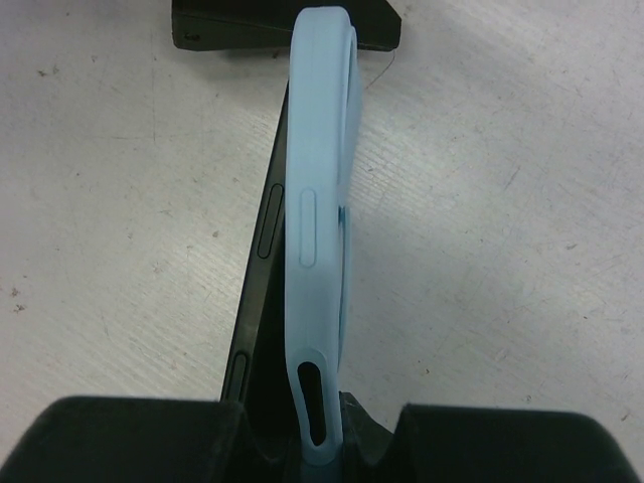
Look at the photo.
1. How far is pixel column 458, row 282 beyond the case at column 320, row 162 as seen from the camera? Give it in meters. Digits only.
0.073
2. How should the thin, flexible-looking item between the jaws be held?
Gently, without squeezing it hard.
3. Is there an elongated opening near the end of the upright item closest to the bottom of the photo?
Yes, there is an elongated opening near that end.
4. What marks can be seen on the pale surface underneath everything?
It has small dark specks and fine scratches scattered over it.
